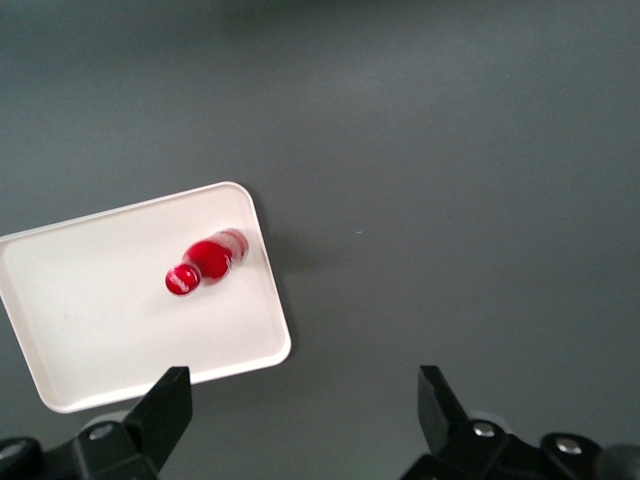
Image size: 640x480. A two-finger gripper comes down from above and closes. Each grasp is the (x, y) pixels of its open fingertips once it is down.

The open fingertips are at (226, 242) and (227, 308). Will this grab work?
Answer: No

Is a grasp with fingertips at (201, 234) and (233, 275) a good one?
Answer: No

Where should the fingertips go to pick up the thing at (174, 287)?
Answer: [[175, 253], [206, 294]]

